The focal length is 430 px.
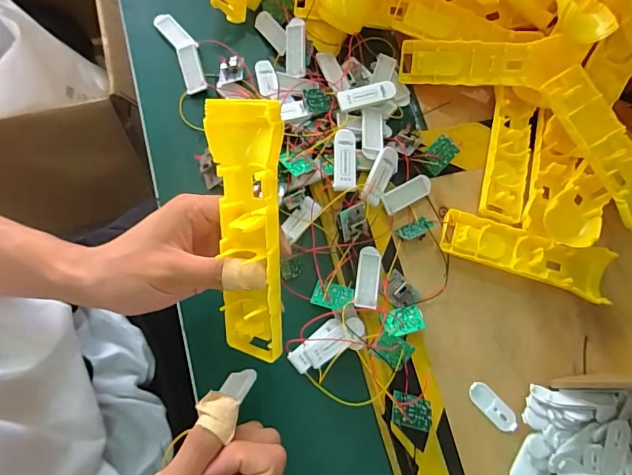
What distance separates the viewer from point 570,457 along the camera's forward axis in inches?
13.82

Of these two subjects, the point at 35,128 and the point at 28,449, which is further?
the point at 35,128

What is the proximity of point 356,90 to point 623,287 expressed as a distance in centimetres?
32.9

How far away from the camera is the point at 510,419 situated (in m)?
0.374

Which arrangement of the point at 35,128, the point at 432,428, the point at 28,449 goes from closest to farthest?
1. the point at 28,449
2. the point at 432,428
3. the point at 35,128

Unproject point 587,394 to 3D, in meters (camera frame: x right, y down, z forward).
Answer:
(0.229, 0.132, 0.356)

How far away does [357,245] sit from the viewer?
403 millimetres

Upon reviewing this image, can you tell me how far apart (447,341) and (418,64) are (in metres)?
0.286

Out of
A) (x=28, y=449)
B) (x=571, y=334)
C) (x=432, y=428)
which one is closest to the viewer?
(x=28, y=449)

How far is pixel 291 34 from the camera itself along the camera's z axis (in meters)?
0.449

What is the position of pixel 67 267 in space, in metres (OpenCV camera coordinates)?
(-0.164, 0.020, 0.284)

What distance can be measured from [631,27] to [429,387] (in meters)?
0.379

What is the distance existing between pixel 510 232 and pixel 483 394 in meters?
0.153

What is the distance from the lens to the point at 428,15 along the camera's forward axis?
450 mm

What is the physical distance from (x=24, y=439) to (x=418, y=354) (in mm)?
310

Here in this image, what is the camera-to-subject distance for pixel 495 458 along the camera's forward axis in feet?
1.198

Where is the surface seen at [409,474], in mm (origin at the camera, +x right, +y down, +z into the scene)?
(79, 201, 359)

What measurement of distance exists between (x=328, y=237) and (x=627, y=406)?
292mm

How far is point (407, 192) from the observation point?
1.360 ft

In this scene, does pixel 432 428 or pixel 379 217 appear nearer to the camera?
pixel 432 428

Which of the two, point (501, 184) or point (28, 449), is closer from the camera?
point (28, 449)

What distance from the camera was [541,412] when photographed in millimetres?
364

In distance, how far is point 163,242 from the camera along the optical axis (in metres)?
0.275
